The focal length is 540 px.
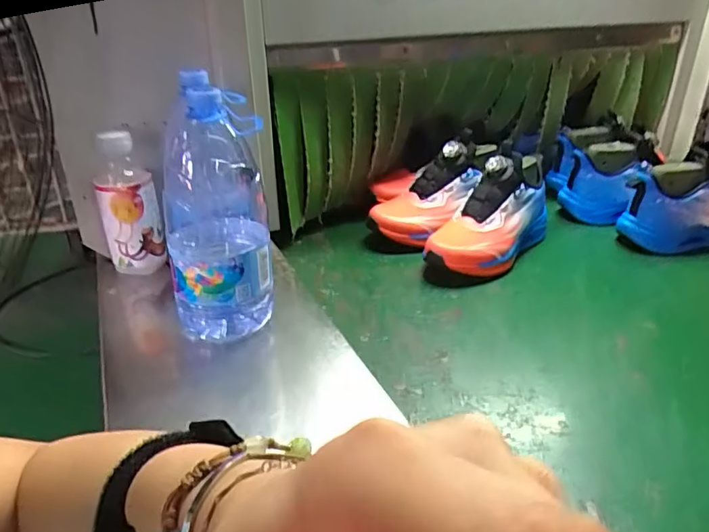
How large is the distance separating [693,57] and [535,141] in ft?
1.040

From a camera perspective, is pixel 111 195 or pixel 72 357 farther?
pixel 72 357

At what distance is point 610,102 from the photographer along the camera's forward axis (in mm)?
999

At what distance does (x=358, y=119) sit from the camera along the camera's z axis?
0.803m

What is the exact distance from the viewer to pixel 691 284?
0.735 meters

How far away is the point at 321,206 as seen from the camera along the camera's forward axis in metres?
0.818

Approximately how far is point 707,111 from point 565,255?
0.532 meters

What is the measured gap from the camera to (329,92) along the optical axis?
2.424 ft

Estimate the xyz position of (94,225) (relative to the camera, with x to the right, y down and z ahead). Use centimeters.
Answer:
(-32.4, -5.1, 67.3)

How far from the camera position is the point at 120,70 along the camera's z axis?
0.620m

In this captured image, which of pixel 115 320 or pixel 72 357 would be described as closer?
pixel 115 320

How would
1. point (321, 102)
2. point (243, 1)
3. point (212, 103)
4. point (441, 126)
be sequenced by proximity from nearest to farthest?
point (212, 103), point (243, 1), point (321, 102), point (441, 126)

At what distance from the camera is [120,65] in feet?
2.021

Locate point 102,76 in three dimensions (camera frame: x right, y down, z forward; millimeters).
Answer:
(-296, -223, 634)

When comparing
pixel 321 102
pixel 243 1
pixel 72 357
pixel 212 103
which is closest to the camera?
pixel 212 103

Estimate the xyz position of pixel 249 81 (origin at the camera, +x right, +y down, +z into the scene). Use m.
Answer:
(-0.128, -0.224, 0.657)

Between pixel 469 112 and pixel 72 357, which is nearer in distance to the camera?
pixel 469 112

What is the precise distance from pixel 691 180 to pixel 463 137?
1.111ft

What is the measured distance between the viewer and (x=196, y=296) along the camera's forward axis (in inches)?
20.94

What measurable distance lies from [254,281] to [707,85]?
0.956m

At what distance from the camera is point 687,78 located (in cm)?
101.3

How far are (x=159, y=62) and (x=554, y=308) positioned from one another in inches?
21.17

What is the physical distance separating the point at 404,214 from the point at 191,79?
0.351 metres
